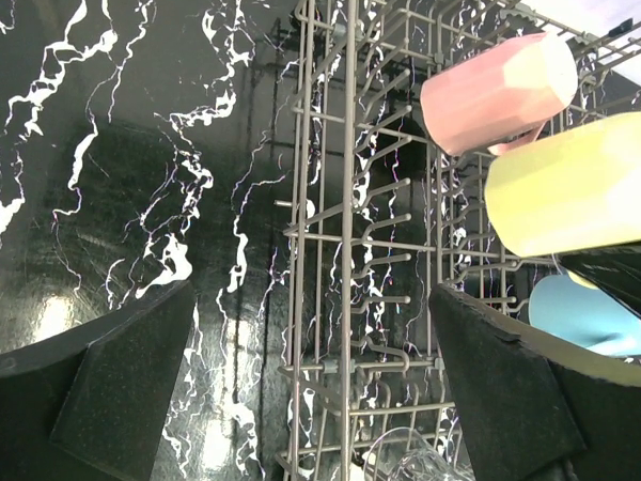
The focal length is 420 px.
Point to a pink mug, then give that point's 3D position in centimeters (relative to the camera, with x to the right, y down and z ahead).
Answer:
(496, 87), at (14.4, -12.6, 34.1)

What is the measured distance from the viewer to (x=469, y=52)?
503 mm

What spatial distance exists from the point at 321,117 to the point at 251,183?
0.09m

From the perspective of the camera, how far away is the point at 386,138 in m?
0.45

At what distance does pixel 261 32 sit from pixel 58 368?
39.9 centimetres

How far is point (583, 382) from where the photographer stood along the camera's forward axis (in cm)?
6.9

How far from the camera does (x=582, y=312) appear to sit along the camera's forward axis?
39.0cm

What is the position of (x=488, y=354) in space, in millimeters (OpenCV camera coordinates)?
(43, 29, 105)

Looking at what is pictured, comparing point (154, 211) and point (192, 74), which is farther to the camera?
point (192, 74)

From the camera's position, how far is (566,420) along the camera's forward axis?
73 mm

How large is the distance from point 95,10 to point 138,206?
170mm

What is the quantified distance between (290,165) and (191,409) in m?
0.23

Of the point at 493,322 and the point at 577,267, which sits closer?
the point at 493,322

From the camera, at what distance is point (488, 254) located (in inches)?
18.14

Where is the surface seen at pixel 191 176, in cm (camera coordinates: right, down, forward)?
(-11.2, -5.5, 36.0)

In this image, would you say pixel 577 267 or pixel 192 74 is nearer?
pixel 577 267

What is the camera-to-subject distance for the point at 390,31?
0.43m

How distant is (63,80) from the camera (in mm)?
329
